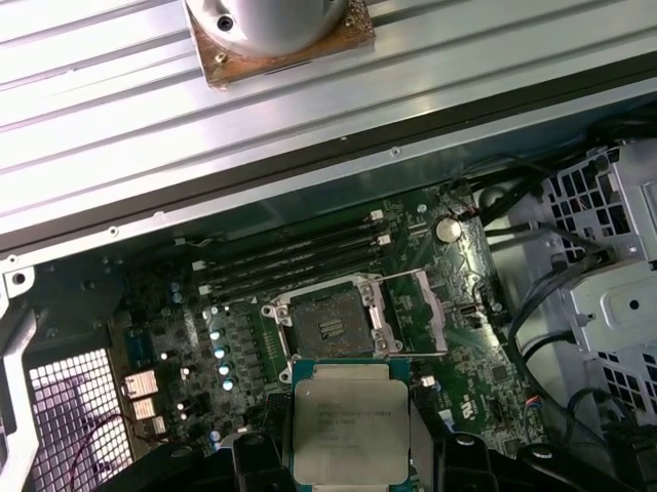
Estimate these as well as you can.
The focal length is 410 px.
[INFO] nearer to lens (the cpu cover near 416,309 / point 542,454): point 542,454
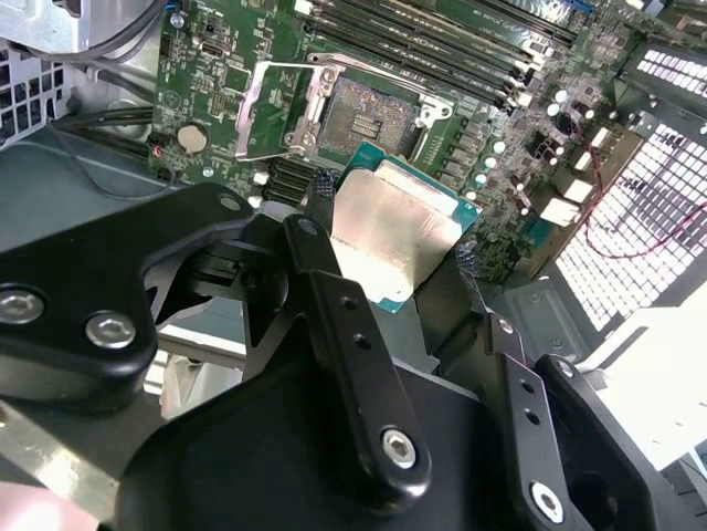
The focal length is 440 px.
[INFO] nearer to lens (point 555,250 / point 60,206): point 60,206
